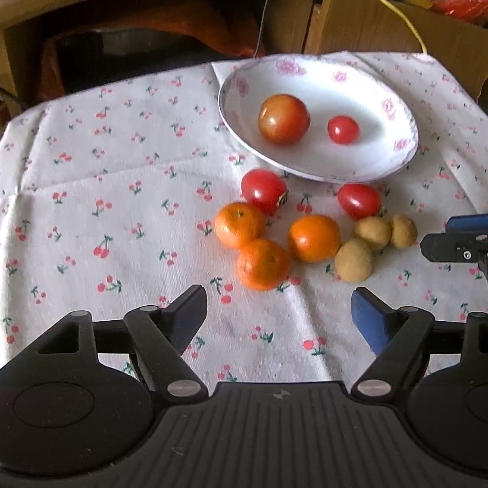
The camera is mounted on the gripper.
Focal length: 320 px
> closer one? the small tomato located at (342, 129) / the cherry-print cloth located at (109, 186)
cherry-print cloth
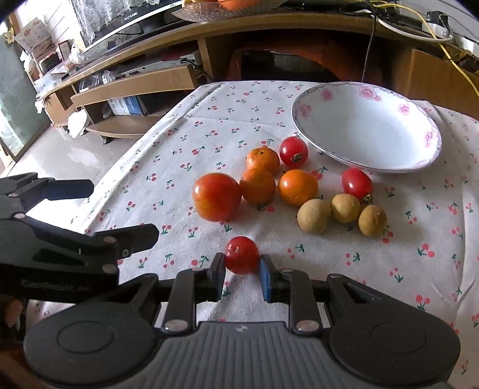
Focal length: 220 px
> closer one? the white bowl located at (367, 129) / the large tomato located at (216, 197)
large tomato
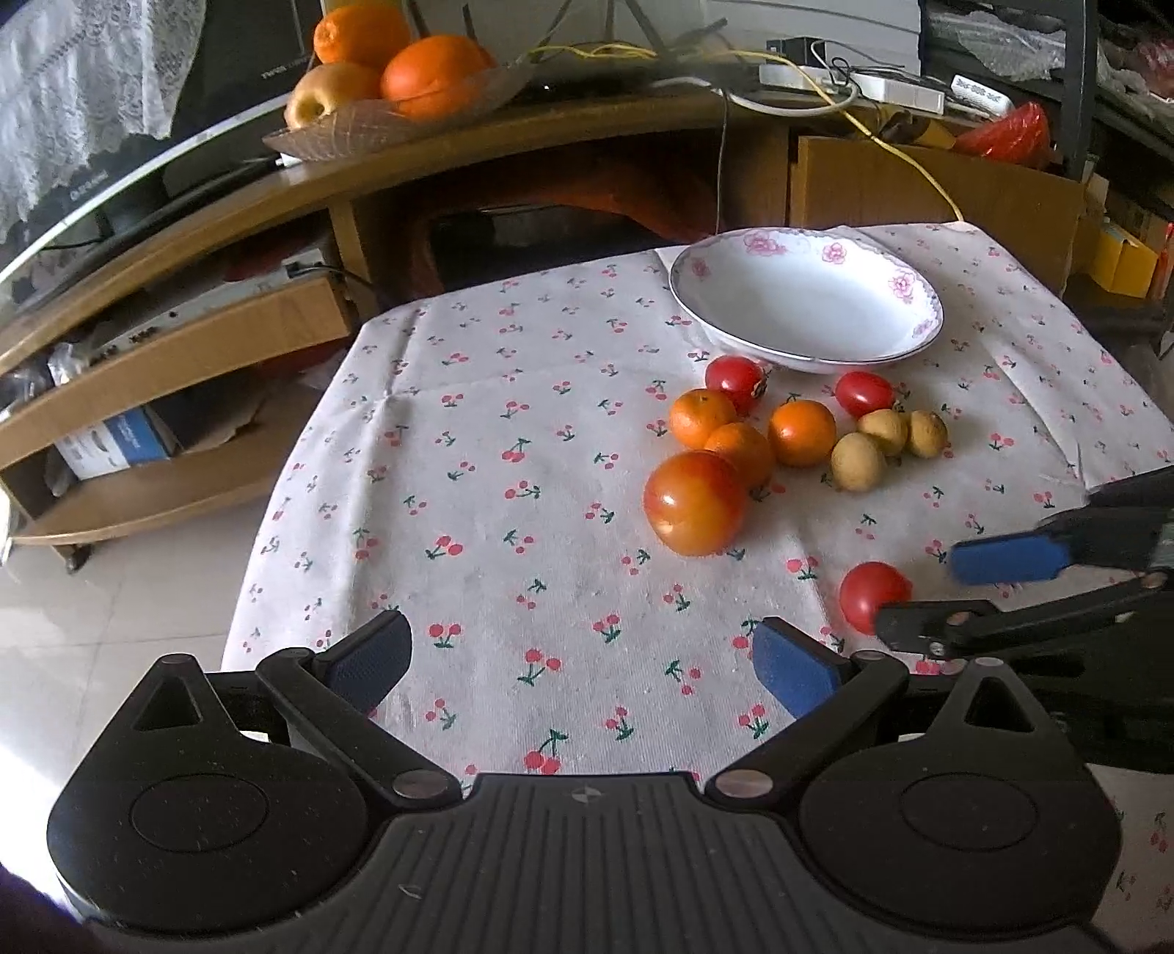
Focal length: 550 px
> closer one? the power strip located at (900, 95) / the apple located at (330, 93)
apple
